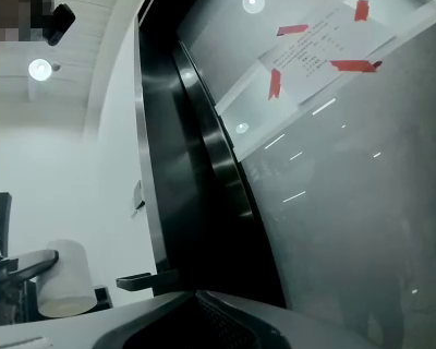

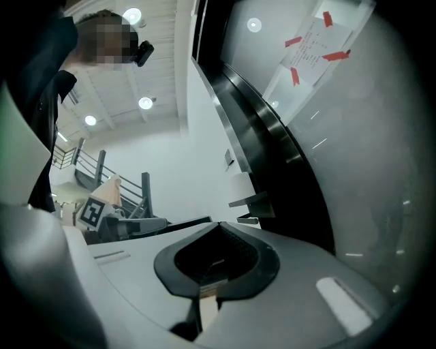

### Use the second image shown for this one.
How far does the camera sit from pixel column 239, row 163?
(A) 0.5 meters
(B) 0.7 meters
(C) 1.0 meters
A

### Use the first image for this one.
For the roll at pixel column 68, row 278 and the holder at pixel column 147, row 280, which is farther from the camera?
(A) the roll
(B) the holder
B

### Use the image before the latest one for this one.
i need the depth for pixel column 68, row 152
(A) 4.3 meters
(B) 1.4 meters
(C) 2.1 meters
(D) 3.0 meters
D

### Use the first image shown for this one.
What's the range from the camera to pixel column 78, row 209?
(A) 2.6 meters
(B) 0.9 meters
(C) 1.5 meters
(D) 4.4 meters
A

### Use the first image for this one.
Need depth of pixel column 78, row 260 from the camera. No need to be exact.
0.2 meters

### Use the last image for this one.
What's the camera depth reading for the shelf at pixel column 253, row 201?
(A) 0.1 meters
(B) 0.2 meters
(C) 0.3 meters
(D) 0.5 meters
C

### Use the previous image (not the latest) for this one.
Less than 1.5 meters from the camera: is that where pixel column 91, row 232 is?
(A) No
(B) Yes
A

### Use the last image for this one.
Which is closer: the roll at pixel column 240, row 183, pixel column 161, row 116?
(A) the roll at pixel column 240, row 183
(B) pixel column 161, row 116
A

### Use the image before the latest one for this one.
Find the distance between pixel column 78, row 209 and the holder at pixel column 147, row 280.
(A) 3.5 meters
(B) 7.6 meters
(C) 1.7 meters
A

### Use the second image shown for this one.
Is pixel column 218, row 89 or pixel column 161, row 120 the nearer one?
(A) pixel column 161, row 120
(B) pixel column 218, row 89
B

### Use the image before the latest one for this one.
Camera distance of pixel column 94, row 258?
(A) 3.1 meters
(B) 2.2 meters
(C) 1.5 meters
B

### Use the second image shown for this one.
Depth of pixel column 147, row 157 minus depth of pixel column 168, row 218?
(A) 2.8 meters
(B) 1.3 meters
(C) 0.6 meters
C

